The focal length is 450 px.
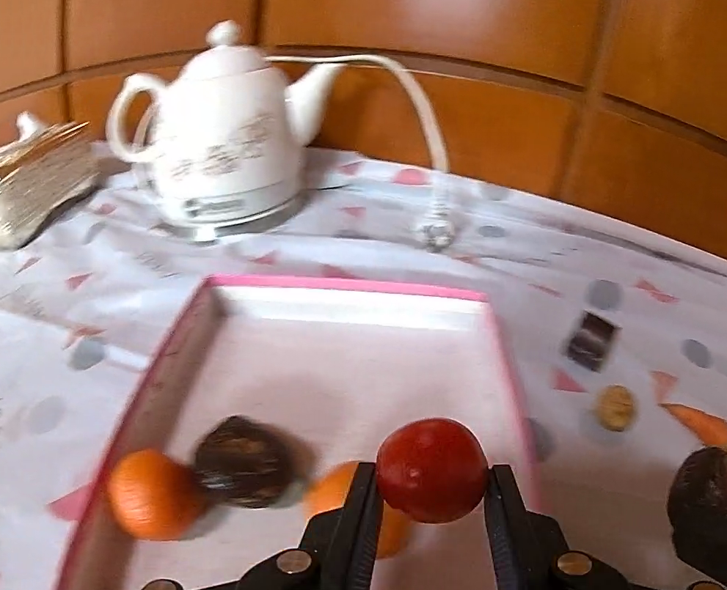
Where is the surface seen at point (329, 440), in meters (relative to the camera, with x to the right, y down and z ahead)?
(-0.018, 0.071, 0.216)

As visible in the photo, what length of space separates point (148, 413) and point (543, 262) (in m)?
0.341

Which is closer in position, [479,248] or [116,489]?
[116,489]

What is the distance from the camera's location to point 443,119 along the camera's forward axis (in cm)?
46.4

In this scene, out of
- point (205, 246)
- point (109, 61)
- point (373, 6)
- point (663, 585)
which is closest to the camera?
point (663, 585)

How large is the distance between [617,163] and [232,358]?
432 millimetres

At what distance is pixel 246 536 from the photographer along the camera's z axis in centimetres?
16.9

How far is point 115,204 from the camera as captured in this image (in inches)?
18.48

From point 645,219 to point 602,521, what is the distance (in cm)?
39.3

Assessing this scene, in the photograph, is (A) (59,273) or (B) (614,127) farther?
(B) (614,127)

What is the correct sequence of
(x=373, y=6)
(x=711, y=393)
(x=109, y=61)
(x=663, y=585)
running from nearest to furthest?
(x=663, y=585) → (x=711, y=393) → (x=373, y=6) → (x=109, y=61)

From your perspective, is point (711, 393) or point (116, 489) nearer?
point (116, 489)

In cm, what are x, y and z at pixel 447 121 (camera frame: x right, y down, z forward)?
(8.5, -19.3, 46.4)

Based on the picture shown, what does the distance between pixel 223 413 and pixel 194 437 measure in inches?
0.83

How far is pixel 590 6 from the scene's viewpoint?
0.346 meters

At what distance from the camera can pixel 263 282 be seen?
29.0 centimetres

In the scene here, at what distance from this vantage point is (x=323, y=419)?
8.92 inches

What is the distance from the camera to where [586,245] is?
16.48 inches

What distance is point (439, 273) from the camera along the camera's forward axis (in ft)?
1.090

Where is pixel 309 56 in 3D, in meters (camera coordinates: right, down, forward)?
(-0.070, -0.277, 0.468)

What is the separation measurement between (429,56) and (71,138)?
43.2cm

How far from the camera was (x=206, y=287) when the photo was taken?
283 millimetres

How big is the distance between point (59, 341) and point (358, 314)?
22.2cm
